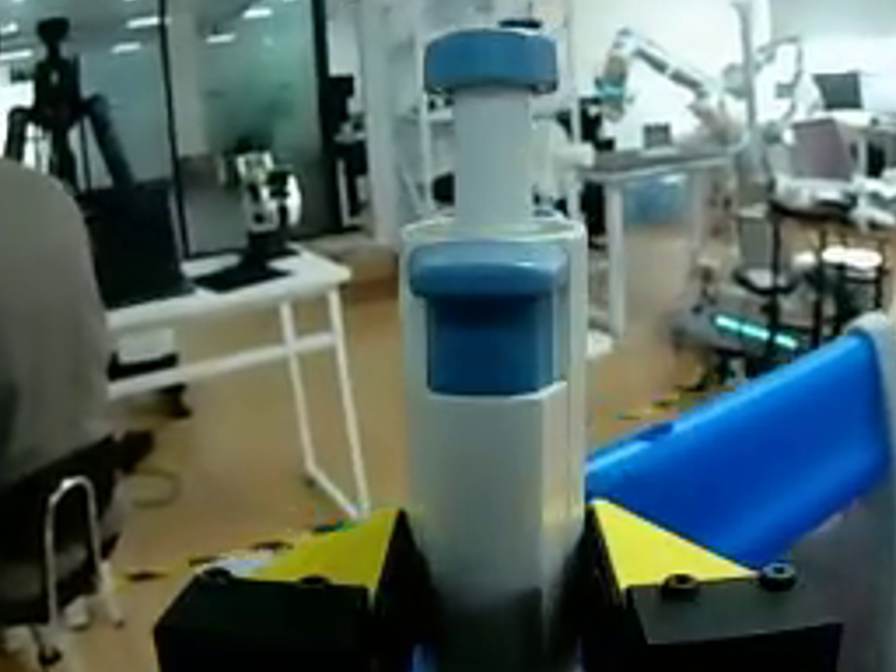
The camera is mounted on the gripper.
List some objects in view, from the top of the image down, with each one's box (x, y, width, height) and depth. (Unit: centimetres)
- white table: [581, 147, 151, 196], 312.8 cm
- black computer monitor: [80, 178, 109, 130], 171.0 cm
- stool: [816, 245, 73, 91], 254.1 cm
- white table: [108, 248, 263, 270], 174.4 cm

